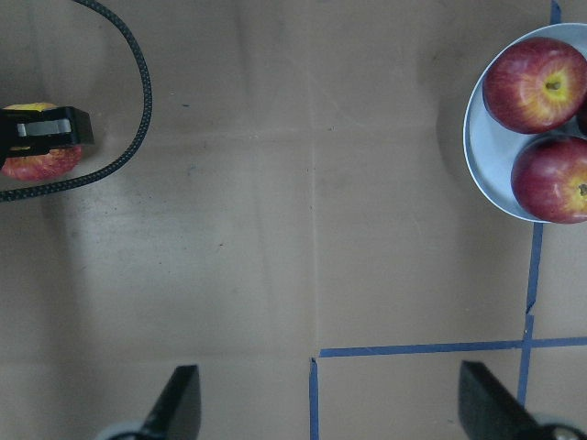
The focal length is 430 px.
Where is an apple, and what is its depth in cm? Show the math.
Pixel: (535, 84)
Endpoints: (534, 38), (534, 133)
Apparent span = 133 − 38 = 95 px
True span ≈ 7.6 cm
Depth = focal length × true span ÷ apparent span = 430 × 7.6 ÷ 95 = 34.4 cm
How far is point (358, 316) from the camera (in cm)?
45.3
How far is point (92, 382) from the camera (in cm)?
46.5
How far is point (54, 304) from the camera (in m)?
0.444
